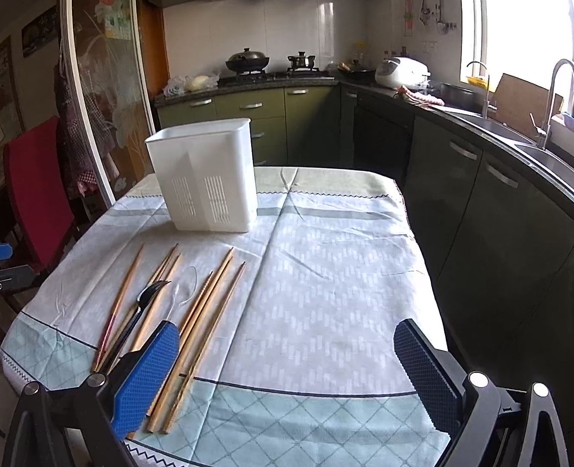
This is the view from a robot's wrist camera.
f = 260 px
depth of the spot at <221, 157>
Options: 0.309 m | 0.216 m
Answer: 0.309 m
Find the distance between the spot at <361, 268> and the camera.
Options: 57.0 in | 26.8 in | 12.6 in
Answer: 12.6 in
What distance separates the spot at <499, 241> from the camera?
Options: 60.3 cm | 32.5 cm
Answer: 60.3 cm
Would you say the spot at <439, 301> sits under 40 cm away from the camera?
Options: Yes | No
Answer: No
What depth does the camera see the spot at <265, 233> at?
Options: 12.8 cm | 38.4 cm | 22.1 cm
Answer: 38.4 cm
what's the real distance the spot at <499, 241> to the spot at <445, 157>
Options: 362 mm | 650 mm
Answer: 362 mm
